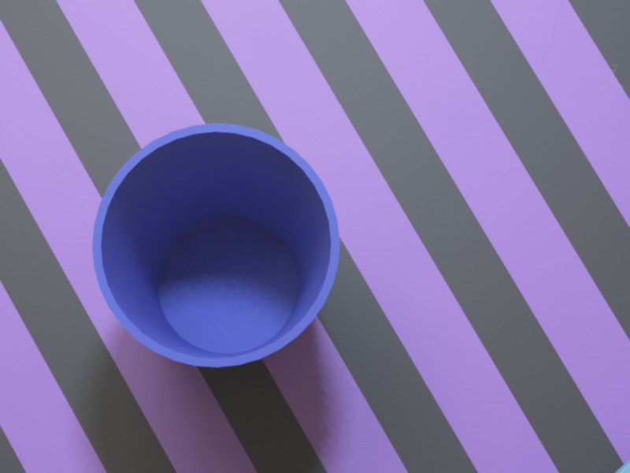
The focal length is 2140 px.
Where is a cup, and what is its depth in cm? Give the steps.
Location: (216, 245)
Opposite edges: (129, 332), (303, 158)
Apparent span = √((303 - 129)² + (332 - 158)²) = 246 px
Real span ≈ 8.6 cm
Distance = focal length × real span / apparent span = 2140 × 8.6 / 246 = 74.8 cm
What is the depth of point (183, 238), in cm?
83.0
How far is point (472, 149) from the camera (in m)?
0.840
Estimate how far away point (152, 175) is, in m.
0.766
